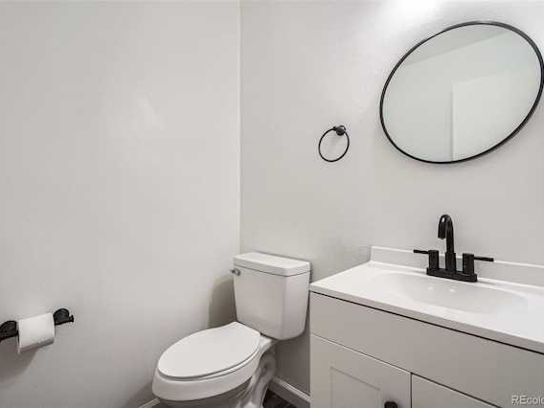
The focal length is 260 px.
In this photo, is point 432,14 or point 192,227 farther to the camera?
point 192,227

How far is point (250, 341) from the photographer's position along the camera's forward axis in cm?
129

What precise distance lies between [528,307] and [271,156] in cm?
127

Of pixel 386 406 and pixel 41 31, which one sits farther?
pixel 41 31

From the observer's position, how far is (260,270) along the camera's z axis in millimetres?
1404

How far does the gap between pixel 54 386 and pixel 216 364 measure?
0.69 meters

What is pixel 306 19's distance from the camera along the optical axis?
57.3 inches

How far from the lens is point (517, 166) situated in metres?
0.91

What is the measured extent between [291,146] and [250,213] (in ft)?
1.70

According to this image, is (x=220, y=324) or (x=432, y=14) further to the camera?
(x=220, y=324)

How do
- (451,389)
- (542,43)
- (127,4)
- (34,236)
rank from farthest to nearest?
1. (127,4)
2. (34,236)
3. (542,43)
4. (451,389)

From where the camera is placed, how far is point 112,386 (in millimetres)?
1252

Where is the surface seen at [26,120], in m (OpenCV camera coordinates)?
(-0.97, -0.33, 1.03)

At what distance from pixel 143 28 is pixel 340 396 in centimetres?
182

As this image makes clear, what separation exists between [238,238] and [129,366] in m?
0.90

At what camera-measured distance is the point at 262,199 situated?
1.67 m

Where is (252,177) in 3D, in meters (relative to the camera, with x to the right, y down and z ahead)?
(-0.13, -0.17, 1.73)

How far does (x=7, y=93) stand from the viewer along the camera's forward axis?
986mm

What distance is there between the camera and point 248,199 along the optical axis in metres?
1.76

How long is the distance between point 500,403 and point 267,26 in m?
1.93

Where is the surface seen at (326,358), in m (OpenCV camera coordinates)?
(0.17, 0.50, 0.86)

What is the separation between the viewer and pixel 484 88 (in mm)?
961

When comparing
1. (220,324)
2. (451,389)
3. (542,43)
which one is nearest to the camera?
(451,389)
